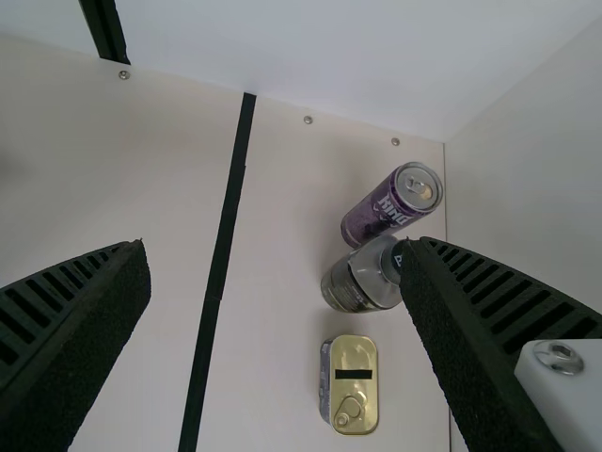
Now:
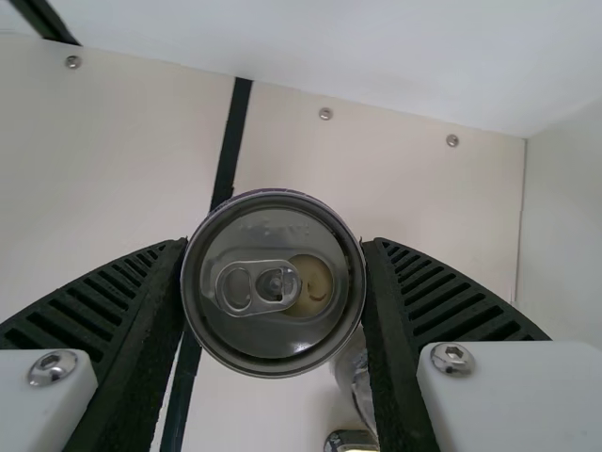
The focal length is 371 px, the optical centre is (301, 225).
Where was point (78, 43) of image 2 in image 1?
[128, 62]
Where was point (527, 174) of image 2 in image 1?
[446, 165]
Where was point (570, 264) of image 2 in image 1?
[477, 212]
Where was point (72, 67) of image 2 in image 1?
[124, 78]
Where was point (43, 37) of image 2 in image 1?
[101, 56]
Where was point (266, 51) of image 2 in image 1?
[271, 72]
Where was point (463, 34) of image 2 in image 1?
[398, 63]
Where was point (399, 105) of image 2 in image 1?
[358, 116]
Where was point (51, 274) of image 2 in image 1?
[106, 223]
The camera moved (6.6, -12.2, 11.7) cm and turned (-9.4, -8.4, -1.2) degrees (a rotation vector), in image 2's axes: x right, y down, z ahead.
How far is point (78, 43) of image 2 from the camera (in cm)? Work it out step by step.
In image 1: (128, 62)
Lens distortion: small
With the camera's turn undone = (128, 62) rotated by (9.4, 8.4, 1.2) degrees = (182, -8)
Disparity in x = 182 − 78 = 104 px
Pixels from centre = 182 − 301 = -119 px
Depth = (focal length × move right − pixels from centre × move ahead) / disparity = (371 × 6.6 − (-119) × 11.7) / 104 = (2448.6 − (-1392.3)) / 104 = 3840.9 / 104 = 36.9 cm
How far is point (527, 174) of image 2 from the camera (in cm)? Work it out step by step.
In image 1: (446, 165)
Lens distortion: small
With the camera's turn undone = (446, 165) rotated by (9.4, 8.4, 1.2) degrees = (523, 97)
Disparity in y = 97 − 174 = -77 px
Pixels from centre = 97 − 225 = -128 px
Depth = (focal length × move down − pixels from centre × move ahead) / disparity = (371 × (-12.2) − (-128) × 11.7) / (-77) = (-4526.2 − (-1497.6)) / (-77) = -3028.6 / (-77) = 39.3 cm
